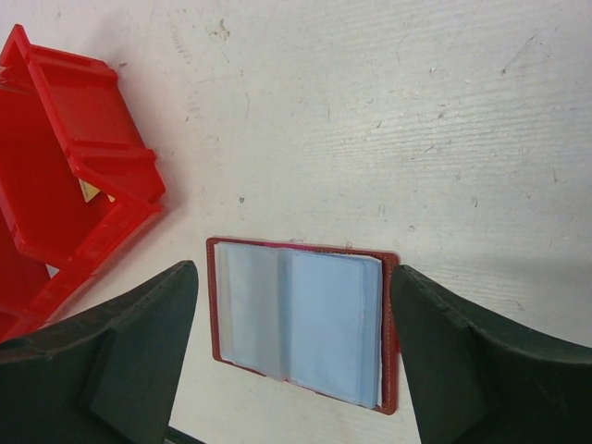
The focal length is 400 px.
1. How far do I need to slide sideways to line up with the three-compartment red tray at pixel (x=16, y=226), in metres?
0.242 m left.
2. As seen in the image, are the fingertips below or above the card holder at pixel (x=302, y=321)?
Above.
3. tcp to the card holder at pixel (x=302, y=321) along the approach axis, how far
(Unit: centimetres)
4.3 cm.
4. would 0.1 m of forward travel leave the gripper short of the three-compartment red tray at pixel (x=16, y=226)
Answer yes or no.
Yes.
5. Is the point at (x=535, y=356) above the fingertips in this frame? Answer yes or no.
No.
